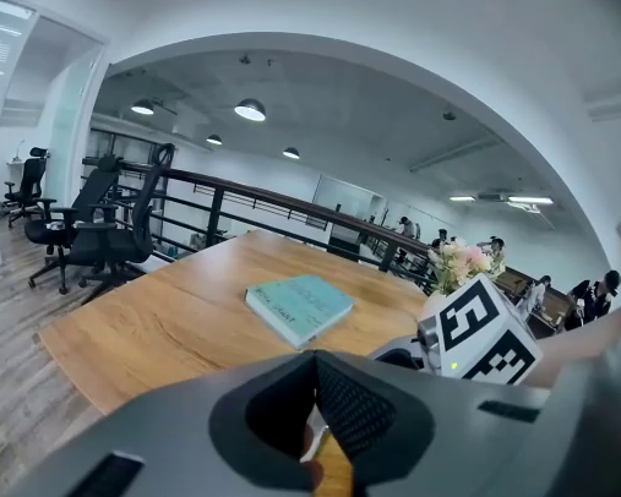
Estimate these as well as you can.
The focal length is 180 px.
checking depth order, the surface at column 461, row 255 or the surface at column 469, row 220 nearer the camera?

the surface at column 461, row 255

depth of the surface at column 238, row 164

about 5.41 m

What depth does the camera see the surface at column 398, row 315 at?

about 0.56 m

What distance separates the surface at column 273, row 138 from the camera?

about 5.10 m

